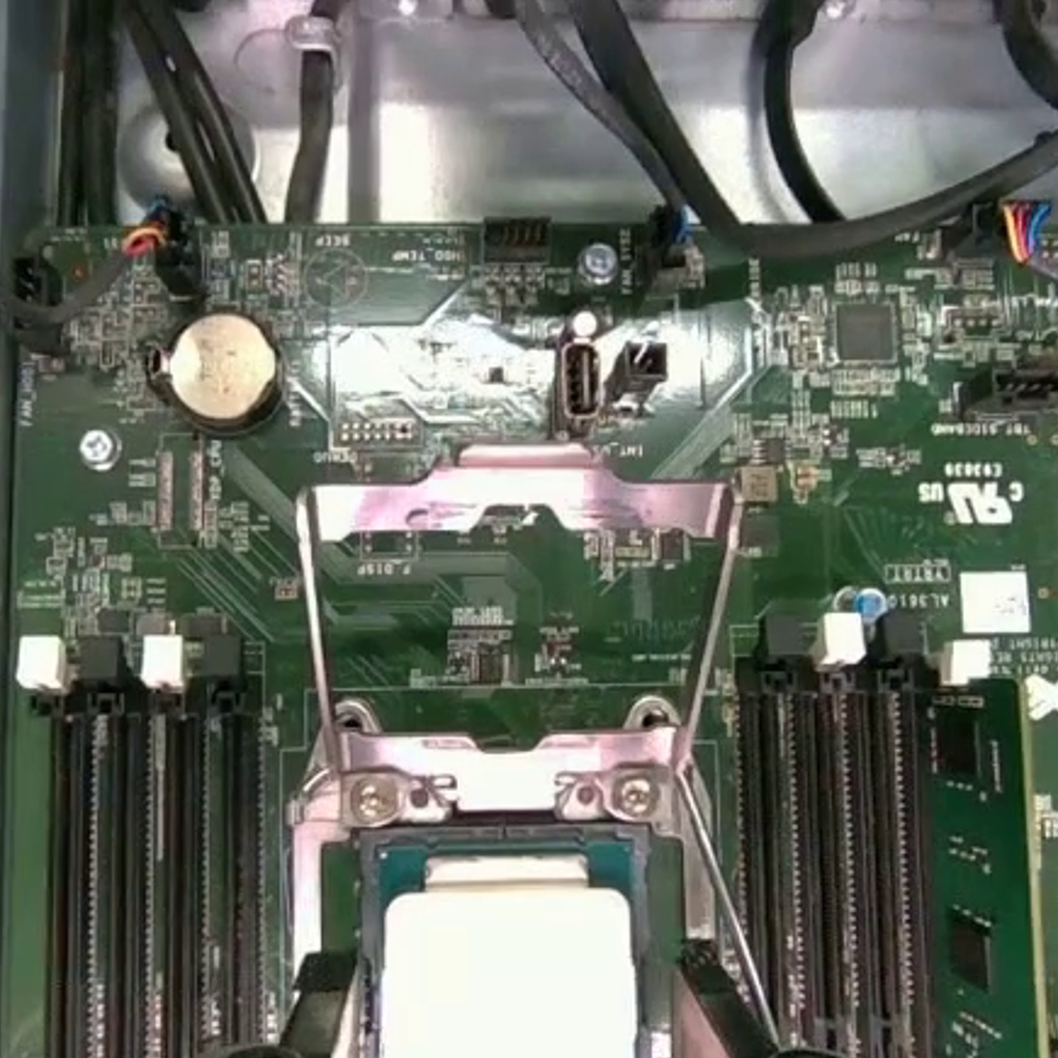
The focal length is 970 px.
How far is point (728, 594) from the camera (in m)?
0.181
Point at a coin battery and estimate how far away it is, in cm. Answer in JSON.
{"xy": [222, 368], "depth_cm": 17.6}
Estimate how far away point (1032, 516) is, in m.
0.184
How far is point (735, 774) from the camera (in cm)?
17.6
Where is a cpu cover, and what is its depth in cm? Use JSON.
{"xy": [516, 487], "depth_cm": 18.1}
